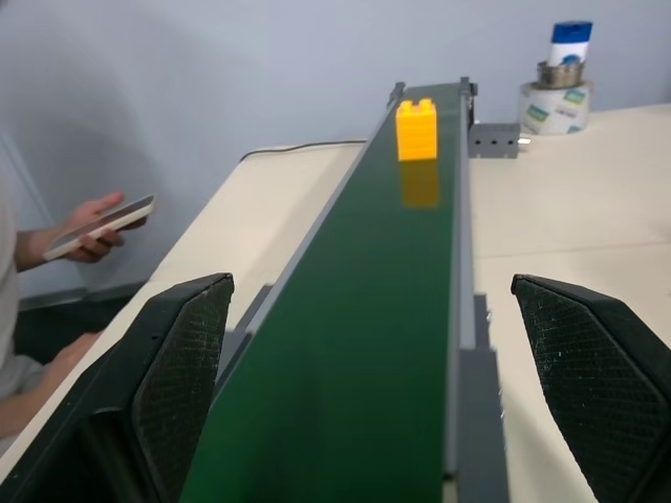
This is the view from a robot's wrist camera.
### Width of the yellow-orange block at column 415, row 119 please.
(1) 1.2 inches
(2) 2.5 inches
1

